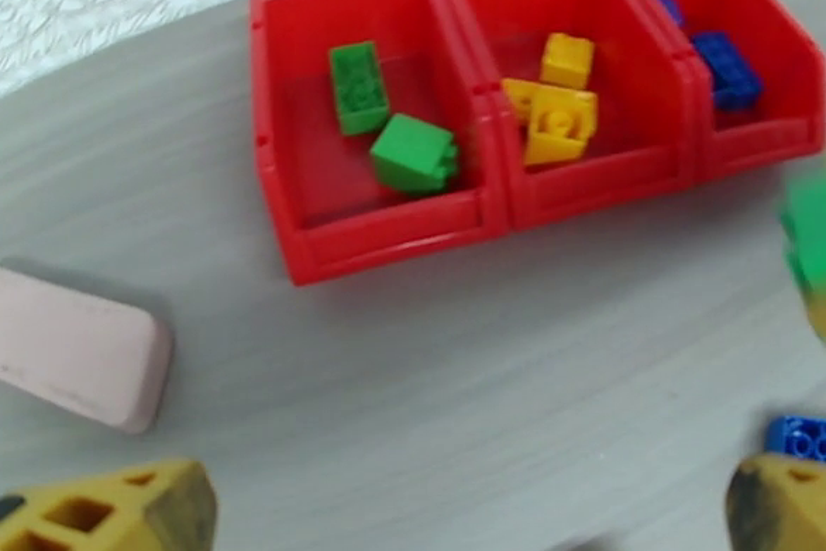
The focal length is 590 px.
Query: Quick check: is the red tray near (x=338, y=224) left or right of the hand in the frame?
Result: left
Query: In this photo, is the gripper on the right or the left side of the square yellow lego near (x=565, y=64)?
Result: left
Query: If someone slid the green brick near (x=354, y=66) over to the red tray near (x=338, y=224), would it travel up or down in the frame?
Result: down
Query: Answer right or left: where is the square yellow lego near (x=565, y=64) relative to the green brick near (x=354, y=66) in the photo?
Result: right
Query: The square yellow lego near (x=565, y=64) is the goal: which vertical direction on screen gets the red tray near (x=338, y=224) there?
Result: up
